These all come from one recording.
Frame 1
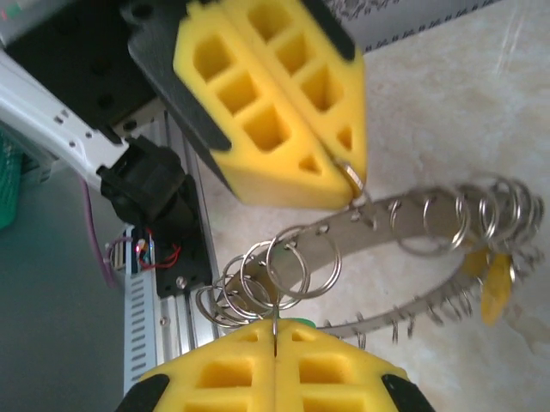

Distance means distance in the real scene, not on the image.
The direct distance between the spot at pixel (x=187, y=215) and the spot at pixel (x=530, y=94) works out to 51 centimetres.
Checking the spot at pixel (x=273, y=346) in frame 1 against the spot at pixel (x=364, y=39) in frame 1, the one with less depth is the spot at pixel (x=273, y=346) in frame 1.
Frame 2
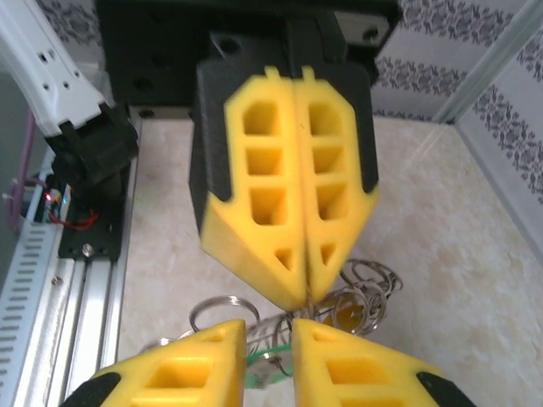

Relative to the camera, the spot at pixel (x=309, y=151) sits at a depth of 10 centimetres.
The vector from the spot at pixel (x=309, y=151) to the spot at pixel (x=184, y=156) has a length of 50 centimetres.
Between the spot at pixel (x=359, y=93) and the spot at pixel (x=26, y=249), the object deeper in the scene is the spot at pixel (x=26, y=249).
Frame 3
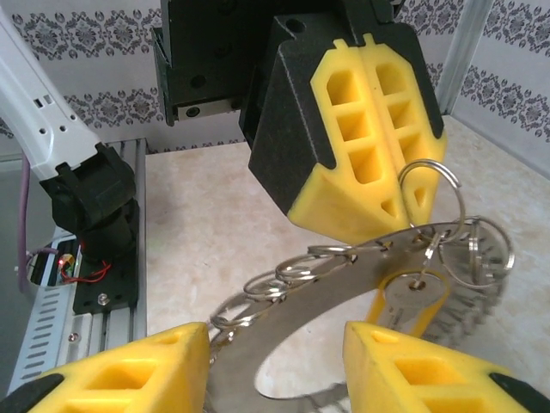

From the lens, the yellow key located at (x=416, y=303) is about 10 centimetres away.
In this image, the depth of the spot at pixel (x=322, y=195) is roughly 10 centimetres.
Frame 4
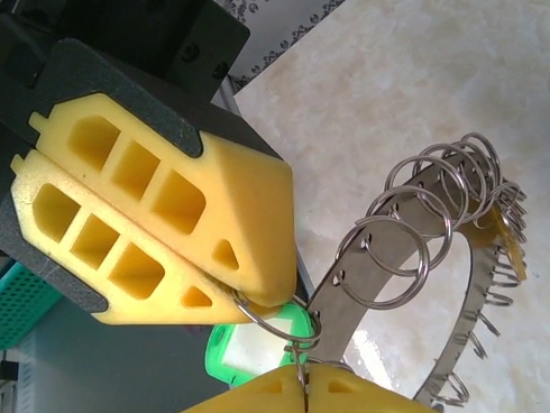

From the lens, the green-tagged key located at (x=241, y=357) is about 11 centimetres away.
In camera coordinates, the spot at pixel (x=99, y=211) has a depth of 10 centimetres.
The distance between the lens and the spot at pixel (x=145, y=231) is 10 centimetres.
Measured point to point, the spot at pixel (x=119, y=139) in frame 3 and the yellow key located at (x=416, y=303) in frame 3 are 71 centimetres apart.
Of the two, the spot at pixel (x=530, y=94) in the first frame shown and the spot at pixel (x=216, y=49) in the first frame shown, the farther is the spot at pixel (x=530, y=94) in the first frame shown.
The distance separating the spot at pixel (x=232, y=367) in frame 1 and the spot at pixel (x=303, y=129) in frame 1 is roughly 6 centimetres.
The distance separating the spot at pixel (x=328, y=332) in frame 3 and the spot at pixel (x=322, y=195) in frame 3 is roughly 32 centimetres.
